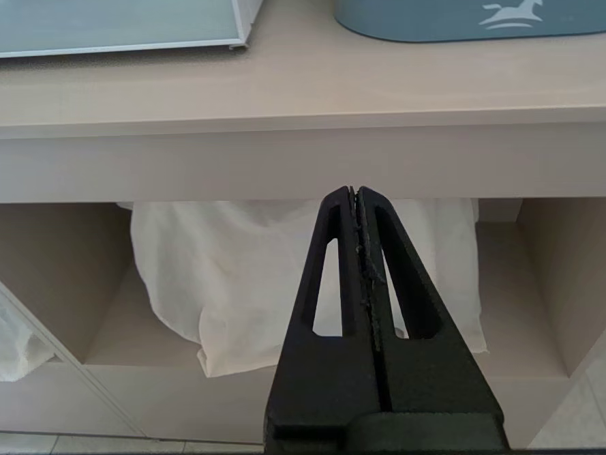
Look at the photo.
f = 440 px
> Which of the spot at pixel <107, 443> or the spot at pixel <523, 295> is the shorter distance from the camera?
spot at pixel <523, 295>
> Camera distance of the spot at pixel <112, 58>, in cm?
47.7
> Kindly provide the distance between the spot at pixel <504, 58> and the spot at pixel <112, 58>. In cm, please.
39.7
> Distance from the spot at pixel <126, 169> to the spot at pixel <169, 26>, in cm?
14.5
